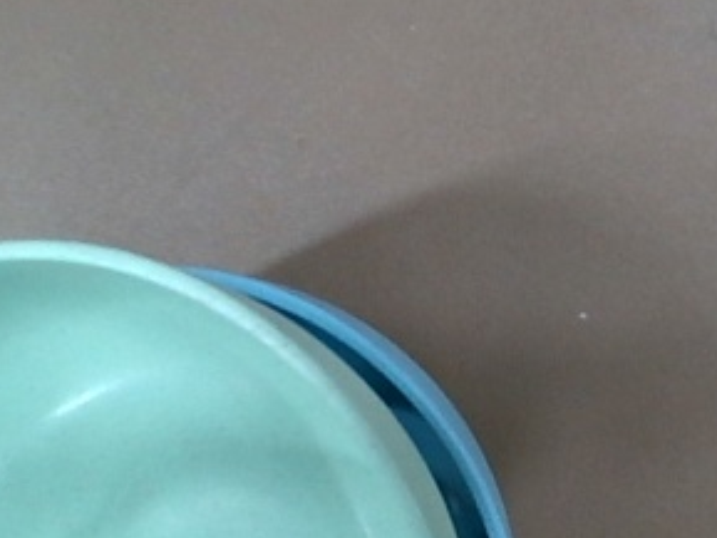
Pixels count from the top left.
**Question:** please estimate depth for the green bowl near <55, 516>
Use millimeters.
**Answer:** Maybe 197 millimeters.

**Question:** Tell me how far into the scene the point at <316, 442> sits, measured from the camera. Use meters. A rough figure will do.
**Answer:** Maybe 0.18 meters.

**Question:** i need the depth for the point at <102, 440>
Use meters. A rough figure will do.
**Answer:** The camera is 0.19 meters from the point at <102, 440>.

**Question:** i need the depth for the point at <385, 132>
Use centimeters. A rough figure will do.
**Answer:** 22 centimeters, roughly.

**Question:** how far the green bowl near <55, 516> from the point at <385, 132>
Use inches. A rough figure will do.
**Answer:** I'd say 4 inches.

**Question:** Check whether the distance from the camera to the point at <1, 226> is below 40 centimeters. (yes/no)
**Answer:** Yes.

